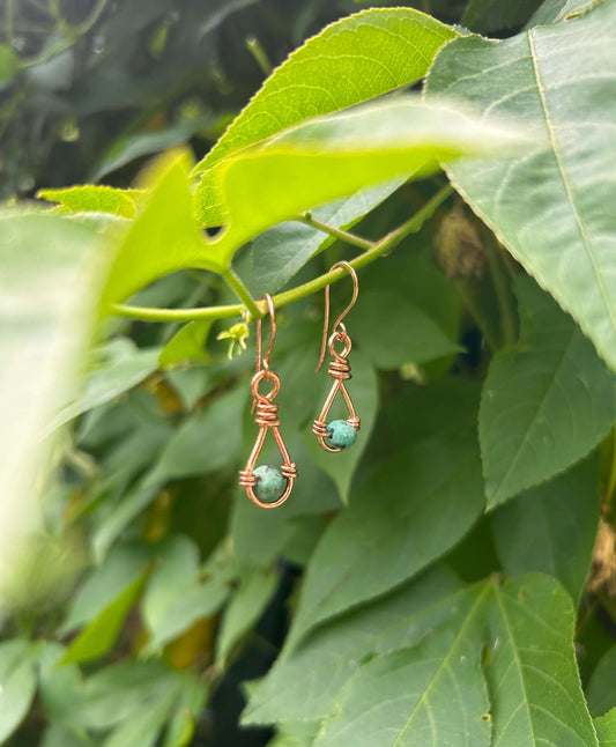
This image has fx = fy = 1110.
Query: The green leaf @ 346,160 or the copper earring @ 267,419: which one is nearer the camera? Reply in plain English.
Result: Comparing the green leaf @ 346,160 and the copper earring @ 267,419, the smaller distance from the camera belongs to the green leaf.
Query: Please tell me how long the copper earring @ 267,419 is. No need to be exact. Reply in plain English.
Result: The overall length of the copper earring @ 267,419 works out to 4 cm.
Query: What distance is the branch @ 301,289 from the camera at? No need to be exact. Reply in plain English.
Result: The image puts the branch @ 301,289 at a depth of 23 cm.
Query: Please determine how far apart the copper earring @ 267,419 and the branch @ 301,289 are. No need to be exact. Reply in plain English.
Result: The distance from the copper earring @ 267,419 to the branch @ 301,289 is 3 cm.
